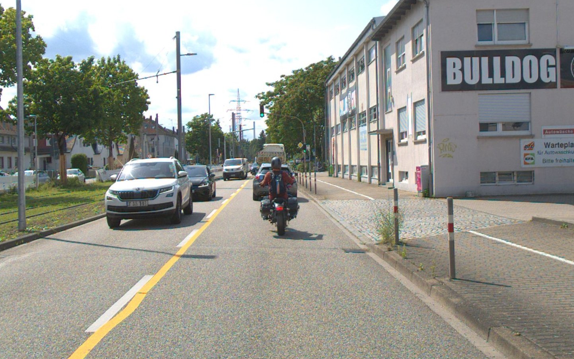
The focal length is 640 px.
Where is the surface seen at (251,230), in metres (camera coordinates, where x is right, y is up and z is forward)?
(-0.82, -1.11, 14.92)

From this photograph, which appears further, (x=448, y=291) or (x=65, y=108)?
(x=65, y=108)

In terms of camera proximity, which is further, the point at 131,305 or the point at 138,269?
the point at 138,269

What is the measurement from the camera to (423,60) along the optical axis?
24.9m

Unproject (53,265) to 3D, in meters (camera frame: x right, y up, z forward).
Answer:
(-3.73, -1.31, 10.23)

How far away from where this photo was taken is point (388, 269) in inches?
382

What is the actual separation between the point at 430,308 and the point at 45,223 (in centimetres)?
1425

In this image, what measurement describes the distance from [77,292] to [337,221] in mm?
10235

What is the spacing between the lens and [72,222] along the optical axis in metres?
17.8

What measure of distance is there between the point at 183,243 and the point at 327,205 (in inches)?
449

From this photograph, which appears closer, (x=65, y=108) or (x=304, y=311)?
(x=304, y=311)

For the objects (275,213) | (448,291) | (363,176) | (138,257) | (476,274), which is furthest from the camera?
(363,176)

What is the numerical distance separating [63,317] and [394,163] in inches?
1015

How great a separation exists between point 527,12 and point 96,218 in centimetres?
1680

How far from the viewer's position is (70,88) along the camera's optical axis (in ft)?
149

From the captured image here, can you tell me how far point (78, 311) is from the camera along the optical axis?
21.7 ft

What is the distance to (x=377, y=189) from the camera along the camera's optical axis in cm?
3078

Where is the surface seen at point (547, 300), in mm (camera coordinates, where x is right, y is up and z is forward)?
(2690, -1185, 6720)

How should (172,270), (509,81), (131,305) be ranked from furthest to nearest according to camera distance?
(509,81)
(172,270)
(131,305)

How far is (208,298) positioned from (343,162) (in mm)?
43843

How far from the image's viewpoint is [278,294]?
7.63m

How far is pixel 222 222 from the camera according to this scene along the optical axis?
652 inches

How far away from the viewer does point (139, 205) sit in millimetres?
16079
